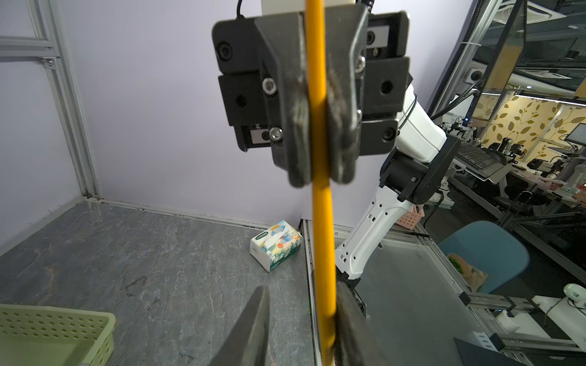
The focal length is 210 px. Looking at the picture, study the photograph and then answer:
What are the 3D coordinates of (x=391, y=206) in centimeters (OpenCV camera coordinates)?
(18.6, 4.9, 40.6)

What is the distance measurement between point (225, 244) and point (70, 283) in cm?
32.2

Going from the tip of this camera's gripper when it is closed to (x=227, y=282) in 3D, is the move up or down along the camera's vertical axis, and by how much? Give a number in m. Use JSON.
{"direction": "down", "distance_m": 0.193}

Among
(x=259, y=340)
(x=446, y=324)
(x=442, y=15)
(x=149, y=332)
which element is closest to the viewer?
(x=259, y=340)

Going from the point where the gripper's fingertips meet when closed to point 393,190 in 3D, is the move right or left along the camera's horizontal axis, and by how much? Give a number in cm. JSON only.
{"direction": "right", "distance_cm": 19.3}

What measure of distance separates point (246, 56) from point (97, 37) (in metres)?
0.686

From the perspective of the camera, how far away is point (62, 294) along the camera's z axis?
1.375ft

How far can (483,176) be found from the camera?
0.551 m

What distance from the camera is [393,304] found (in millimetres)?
581

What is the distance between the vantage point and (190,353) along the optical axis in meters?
0.390

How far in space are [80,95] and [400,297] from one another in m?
1.055

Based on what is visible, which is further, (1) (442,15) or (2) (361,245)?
(1) (442,15)

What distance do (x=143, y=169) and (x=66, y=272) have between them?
310 mm

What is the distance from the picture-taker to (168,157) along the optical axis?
25.78 inches

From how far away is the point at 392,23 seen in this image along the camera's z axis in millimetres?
107

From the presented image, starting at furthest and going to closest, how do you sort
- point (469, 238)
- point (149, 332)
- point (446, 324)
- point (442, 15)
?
1. point (469, 238)
2. point (446, 324)
3. point (442, 15)
4. point (149, 332)

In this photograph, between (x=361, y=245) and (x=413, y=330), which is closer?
(x=361, y=245)

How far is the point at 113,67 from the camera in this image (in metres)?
0.543

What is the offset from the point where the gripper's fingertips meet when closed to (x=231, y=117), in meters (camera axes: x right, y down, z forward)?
(-0.037, -0.085, 0.027)

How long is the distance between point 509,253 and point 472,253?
163 millimetres

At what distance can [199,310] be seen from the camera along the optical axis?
45.5cm

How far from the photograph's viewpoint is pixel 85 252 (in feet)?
1.647

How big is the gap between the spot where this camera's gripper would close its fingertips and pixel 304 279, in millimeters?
532

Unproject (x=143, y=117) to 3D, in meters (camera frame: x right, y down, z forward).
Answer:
(-0.445, -0.169, 0.600)

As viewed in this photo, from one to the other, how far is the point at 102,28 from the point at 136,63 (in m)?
0.091

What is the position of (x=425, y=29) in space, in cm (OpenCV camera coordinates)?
(33.7, -36.8, 54.1)
